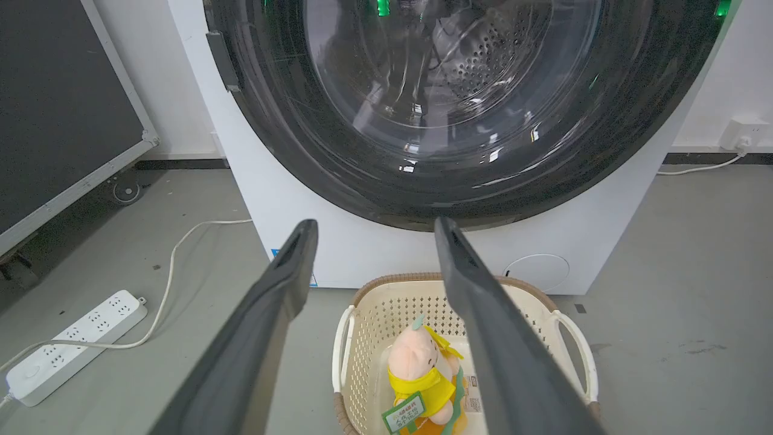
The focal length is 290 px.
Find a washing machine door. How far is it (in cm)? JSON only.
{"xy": [289, 133], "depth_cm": 36.1}
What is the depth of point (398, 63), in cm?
37.1
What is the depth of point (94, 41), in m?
0.800
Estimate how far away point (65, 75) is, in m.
0.734
